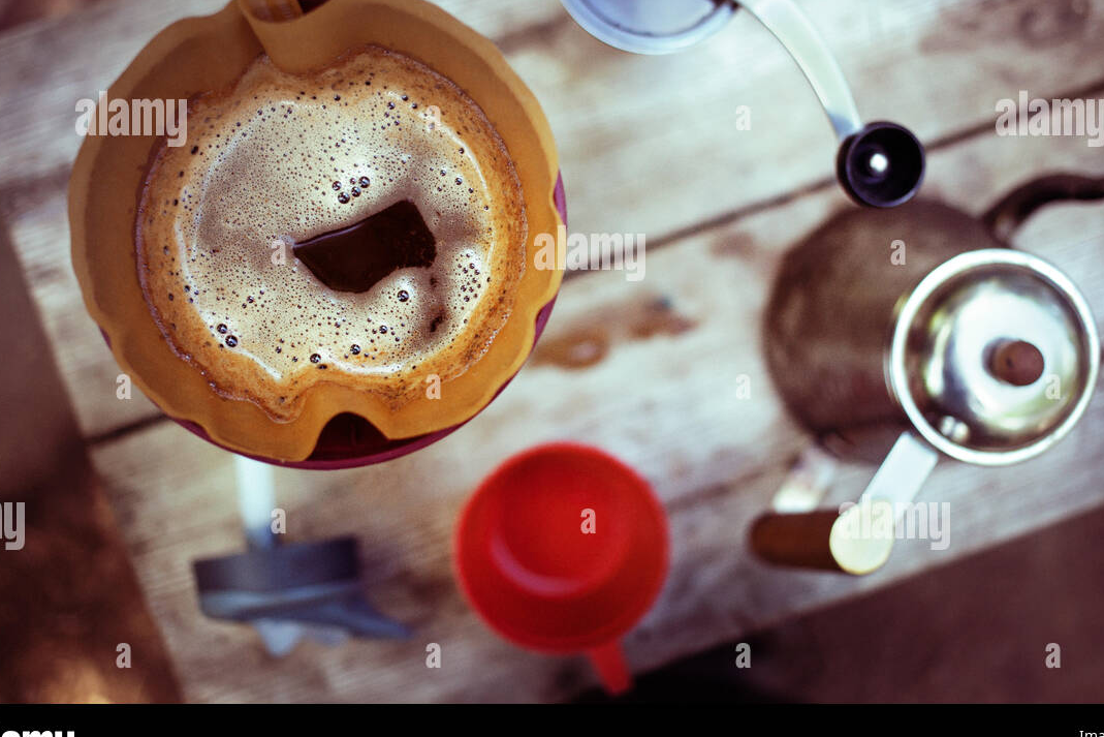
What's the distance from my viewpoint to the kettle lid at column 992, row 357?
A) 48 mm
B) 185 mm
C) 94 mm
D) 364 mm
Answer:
D
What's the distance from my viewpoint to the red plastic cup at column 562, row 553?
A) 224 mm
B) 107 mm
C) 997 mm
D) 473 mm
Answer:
D
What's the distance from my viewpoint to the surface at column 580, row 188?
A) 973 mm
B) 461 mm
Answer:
B
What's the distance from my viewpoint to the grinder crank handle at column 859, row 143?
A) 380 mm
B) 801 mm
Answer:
A
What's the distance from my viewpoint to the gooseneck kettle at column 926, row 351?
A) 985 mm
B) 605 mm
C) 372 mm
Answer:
C
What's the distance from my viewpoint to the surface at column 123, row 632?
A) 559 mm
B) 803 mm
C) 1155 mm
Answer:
A
